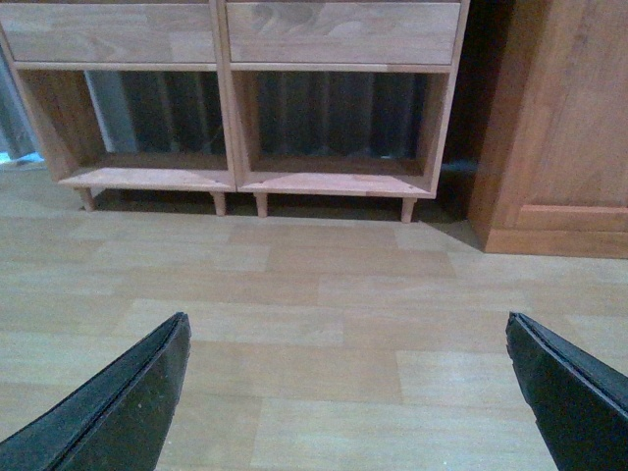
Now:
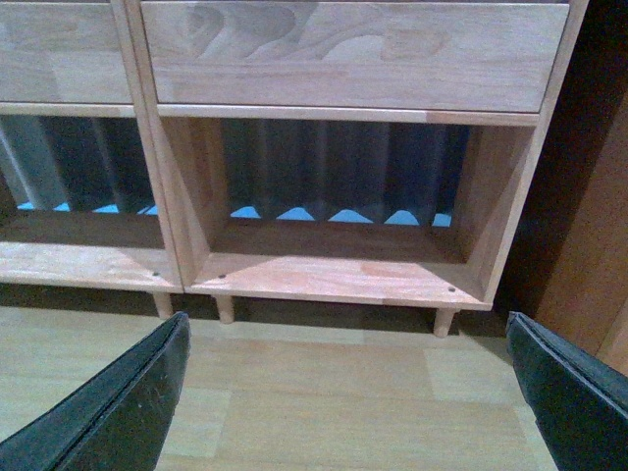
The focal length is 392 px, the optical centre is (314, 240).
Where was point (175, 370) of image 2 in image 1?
on the gripper
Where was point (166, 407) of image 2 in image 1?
on the gripper
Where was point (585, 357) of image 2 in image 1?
on the gripper
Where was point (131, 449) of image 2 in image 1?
on the gripper
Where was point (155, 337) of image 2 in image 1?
on the gripper
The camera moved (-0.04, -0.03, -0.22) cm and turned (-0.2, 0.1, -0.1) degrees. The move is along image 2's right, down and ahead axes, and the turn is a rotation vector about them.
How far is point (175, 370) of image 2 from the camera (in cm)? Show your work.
Same point in image 1: it moves with the camera, so can't triangulate
Depth by eye ≈ 9.1 cm
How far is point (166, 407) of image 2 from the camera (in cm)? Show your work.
Same point in image 1: it moves with the camera, so can't triangulate
Depth by eye ≈ 8.8 cm
